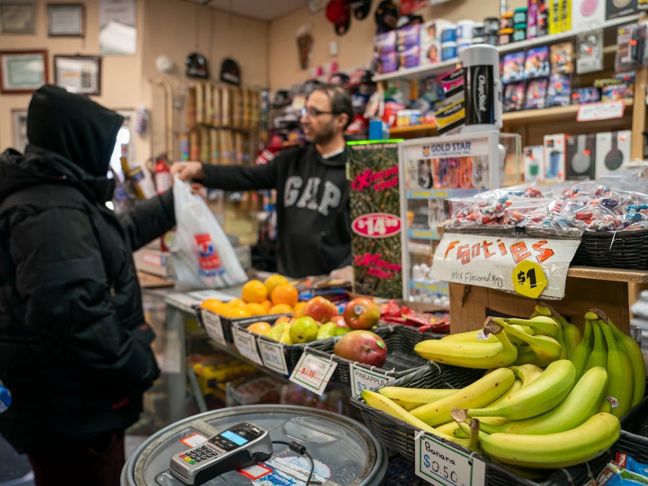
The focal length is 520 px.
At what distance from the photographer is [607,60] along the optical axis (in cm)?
325

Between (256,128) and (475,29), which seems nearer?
(475,29)

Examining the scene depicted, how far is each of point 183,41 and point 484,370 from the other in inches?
208

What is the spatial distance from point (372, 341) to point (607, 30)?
2.73 meters

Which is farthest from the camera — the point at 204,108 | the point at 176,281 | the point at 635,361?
the point at 204,108

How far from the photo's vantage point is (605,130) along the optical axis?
3342 mm

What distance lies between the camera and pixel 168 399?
8.60 ft

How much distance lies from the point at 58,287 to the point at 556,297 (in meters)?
1.44

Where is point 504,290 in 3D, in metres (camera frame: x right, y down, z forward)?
(0.40, 0.11, 1.14)

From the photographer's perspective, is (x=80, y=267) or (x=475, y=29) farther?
(x=475, y=29)

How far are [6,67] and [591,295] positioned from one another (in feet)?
18.8

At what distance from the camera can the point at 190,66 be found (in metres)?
5.44

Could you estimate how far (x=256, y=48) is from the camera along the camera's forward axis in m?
6.09

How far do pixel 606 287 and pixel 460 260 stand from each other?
0.32 m

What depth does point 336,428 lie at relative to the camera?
1.23 m

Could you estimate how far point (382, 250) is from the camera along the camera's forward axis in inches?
74.9

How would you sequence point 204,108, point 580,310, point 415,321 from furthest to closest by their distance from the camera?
point 204,108, point 415,321, point 580,310

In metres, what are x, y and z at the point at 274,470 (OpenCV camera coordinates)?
(-0.10, 0.46, 1.06)

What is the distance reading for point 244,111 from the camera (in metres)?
5.67

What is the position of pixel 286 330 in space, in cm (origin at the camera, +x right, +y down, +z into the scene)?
(-11, 26, 153)

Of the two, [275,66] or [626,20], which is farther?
[275,66]

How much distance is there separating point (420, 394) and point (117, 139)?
1.62 m

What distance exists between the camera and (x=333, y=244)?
301 centimetres
